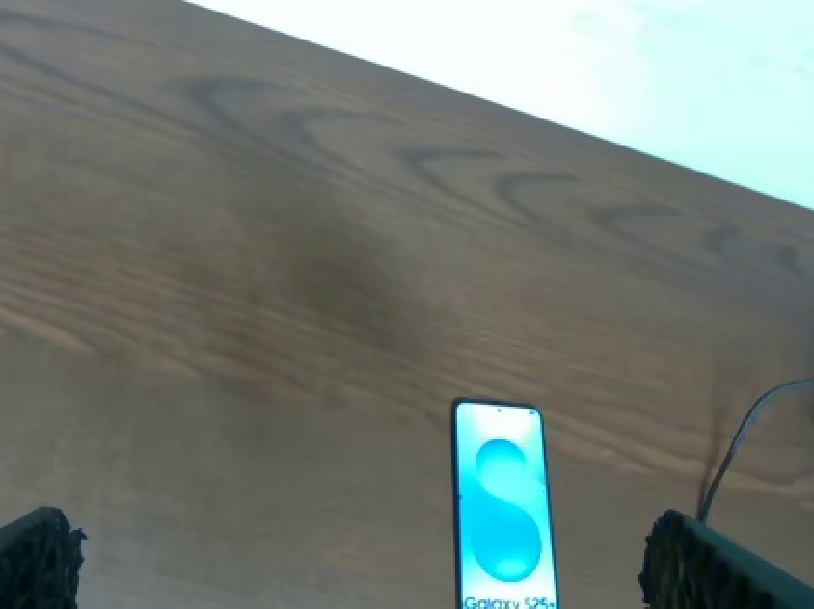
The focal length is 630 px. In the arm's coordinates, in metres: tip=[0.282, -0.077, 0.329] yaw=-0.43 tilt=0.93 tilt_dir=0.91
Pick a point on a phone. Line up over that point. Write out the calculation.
Phone: pixel (502, 490)
Where the gripper would land: (202, 600)
Offset right in the picture: about 0.209 m
Offset up in the picture: about 0.079 m
Picture right, in the arm's axes = (cos(yaw), sin(yaw)) = (cos(-0.43), sin(-0.43)) = (0.909, -0.417)
Picture up, in the arm's axes = (-sin(yaw), cos(yaw)) = (0.417, 0.909)
Move = offset right * picture right + offset up * picture up = 0.209 * (0.909, -0.417) + 0.079 * (0.417, 0.909) = (0.223, -0.015) m
Goal = tip + move = (0.282, -0.077) + (0.223, -0.015) = (0.505, -0.092) m
Length of the move = sqrt(0.223^2 + (-0.015)^2) = 0.224 m
Already lined up (within 0.02 m)? 0.224 >= 0.02, so no
